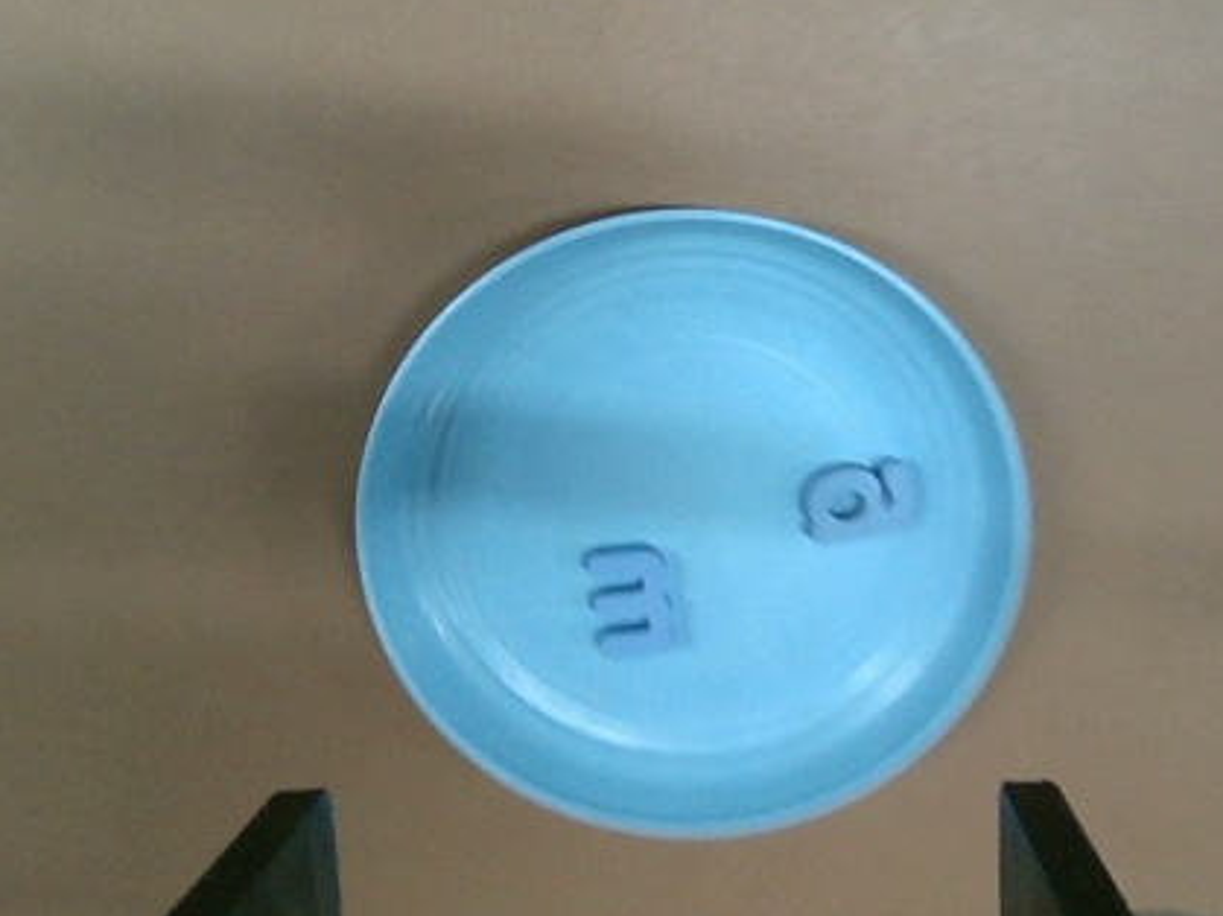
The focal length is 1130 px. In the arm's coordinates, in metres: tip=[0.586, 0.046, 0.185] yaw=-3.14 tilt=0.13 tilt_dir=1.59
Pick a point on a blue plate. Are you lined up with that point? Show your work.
Blue plate: at (462, 444)
Where the gripper would land: (701, 439)
Error right in the picture ≈ -0.071 m
Error up in the picture ≈ 0.001 m
Picture right, in the arm's axes = (cos(yaw), sin(yaw)) = (cos(-3.14), sin(-3.14)) = (-1.000, -0.002)
Picture up, in the arm's axes = (-sin(yaw), cos(yaw)) = (0.002, -1.000)
Move = error right × picture right + error up × picture up = -0.071 × (-1.000, -0.002) + 0.001 × (0.002, -1.000) = (0.071, -0.001) m
Target = tip + move = (0.586, 0.046) + (0.071, -0.001) = (0.657, 0.045) m
Distance to move = √(0.071² + (-0.001)²) = 0.071 m
Lined up (within 0.02 m)? 0.071 ≥ 0.02, so no
